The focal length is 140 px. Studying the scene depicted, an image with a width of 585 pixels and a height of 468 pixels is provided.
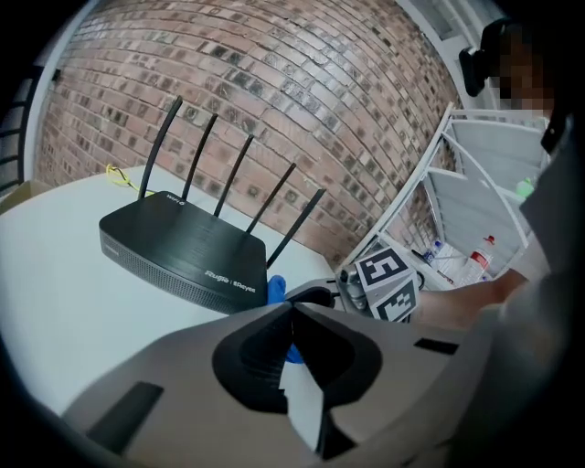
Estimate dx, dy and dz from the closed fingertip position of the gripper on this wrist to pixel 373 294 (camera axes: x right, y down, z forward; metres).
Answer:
(0.079, 0.014, 0.018)

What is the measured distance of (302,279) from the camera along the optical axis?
0.380 m

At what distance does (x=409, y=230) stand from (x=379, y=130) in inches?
26.32

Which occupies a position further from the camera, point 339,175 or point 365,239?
point 365,239

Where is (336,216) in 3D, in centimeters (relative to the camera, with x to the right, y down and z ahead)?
(19.9, -7.0, 59.8)

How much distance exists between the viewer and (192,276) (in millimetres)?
138

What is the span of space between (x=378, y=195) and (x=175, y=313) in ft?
2.559

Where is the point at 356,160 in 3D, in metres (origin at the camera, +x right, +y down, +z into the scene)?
(0.260, -0.291, 0.498)

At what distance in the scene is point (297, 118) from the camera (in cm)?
39.4

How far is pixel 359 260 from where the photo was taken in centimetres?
18.8

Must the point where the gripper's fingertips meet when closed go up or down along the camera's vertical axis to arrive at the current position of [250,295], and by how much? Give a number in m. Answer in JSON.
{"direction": "down", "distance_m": 0.033}

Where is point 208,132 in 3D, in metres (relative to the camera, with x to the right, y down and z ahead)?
(-0.168, -0.201, 0.220)

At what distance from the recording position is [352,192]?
0.560 metres

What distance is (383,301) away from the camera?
120 millimetres

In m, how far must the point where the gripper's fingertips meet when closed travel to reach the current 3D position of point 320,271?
0.412

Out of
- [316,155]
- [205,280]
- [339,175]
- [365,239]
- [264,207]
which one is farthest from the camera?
[365,239]

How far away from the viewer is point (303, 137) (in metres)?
0.428

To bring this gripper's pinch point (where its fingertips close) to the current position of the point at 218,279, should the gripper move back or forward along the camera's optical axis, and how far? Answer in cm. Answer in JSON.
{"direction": "forward", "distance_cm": 5.0}

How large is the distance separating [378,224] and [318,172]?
0.386 m

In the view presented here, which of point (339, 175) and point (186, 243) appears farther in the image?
point (339, 175)

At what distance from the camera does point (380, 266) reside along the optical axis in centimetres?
15.4

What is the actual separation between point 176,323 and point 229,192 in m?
0.436

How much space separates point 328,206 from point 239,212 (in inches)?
14.17

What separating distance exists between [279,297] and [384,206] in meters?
0.700

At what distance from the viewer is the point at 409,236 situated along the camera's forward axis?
31.33 inches

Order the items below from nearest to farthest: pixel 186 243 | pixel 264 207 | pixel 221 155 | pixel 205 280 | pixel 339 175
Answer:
pixel 205 280, pixel 186 243, pixel 264 207, pixel 221 155, pixel 339 175
